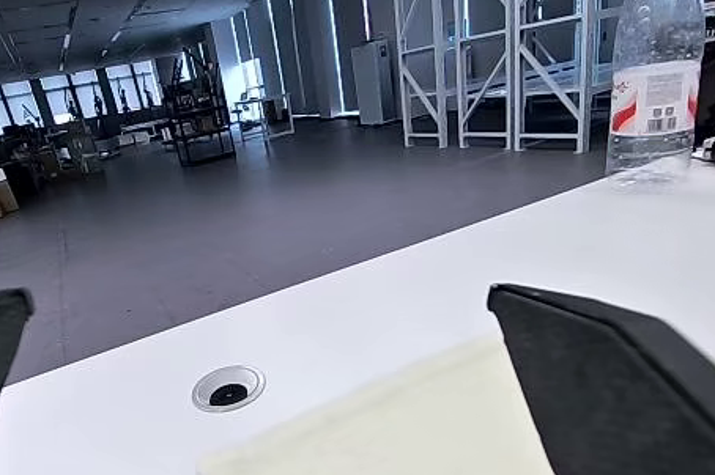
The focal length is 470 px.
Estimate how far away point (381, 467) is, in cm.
30.3
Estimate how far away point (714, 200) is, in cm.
61.5
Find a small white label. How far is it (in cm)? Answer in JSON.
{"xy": [654, 98], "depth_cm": 63.5}
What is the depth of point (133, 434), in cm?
38.8
